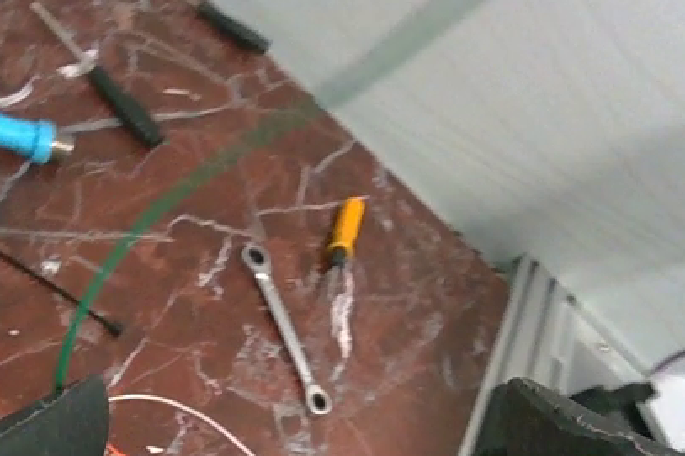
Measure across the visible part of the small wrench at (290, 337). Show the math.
True size ≈ 13.8 cm
Endpoints: (250, 244), (322, 412)
Size in pixels = √((322 − 250)² + (412 − 244)²) = 183 px
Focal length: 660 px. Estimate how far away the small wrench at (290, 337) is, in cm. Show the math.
Depth = focal length × true size / size in pixels = 660 × 13.8 / 183 = 49.8 cm
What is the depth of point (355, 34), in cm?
66.7
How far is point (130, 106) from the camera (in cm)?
48.8
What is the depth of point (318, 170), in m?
0.60
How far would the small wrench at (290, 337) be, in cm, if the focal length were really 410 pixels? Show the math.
Depth = focal length × true size / size in pixels = 410 × 13.8 / 183 = 30.9 cm
